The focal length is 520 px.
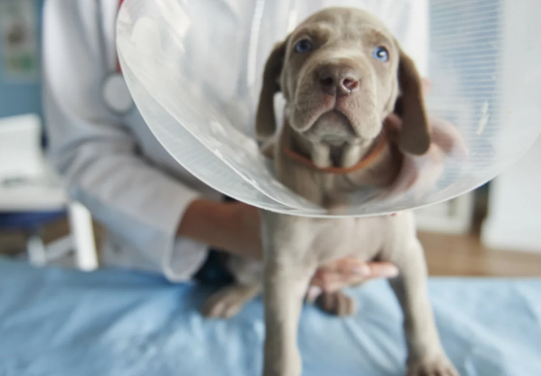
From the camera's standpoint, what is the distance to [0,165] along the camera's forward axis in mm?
1898

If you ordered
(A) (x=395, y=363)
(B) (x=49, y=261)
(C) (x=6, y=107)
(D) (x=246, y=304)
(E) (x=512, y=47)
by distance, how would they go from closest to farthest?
(E) (x=512, y=47) < (A) (x=395, y=363) < (D) (x=246, y=304) < (B) (x=49, y=261) < (C) (x=6, y=107)

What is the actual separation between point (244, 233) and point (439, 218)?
7.79 ft

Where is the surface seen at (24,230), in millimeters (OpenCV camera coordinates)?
(-1180, 203, 2451)

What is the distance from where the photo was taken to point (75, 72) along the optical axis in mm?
915

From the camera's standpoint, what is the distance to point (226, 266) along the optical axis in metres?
0.96

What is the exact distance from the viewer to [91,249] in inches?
77.6

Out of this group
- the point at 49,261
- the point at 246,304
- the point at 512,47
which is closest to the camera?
the point at 512,47

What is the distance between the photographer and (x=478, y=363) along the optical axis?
77 centimetres

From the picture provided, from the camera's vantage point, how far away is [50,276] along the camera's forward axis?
102 centimetres

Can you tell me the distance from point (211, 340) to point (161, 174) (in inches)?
11.4

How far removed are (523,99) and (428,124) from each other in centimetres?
9

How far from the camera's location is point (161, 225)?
33.1 inches

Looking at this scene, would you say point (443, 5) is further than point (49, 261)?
No

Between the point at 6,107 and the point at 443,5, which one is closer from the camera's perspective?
the point at 443,5

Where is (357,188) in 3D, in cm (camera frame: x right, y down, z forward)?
(10, 0, 62)

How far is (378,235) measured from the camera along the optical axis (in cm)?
65

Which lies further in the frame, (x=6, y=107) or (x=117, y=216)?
(x=6, y=107)

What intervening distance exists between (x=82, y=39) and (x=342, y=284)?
616 millimetres

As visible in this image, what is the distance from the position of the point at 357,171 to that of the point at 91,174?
19.8 inches

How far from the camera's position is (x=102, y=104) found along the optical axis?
3.04 feet

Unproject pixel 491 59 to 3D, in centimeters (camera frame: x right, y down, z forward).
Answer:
(24, -14, 56)

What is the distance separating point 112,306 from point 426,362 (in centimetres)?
54
